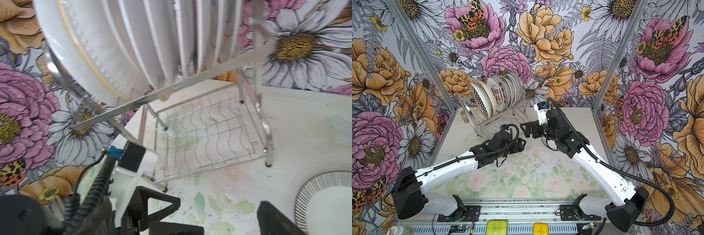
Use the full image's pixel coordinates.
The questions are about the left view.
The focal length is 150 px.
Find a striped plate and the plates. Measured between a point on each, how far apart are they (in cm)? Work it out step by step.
Striped plate: pixel (350, 211), depth: about 30.3 cm
Plates: pixel (137, 41), depth: about 17.6 cm
Difference in the image plane: about 46.9 cm
Depth difference = 30.3 - 17.6 = 12.7 cm
Total distance = sqrt(difference in the image plane^2 + depth difference^2) = sqrt(46.9^2 + 12.7^2) = 48.6 cm
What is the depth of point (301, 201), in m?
0.34
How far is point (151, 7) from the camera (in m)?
0.16
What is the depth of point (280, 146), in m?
0.42
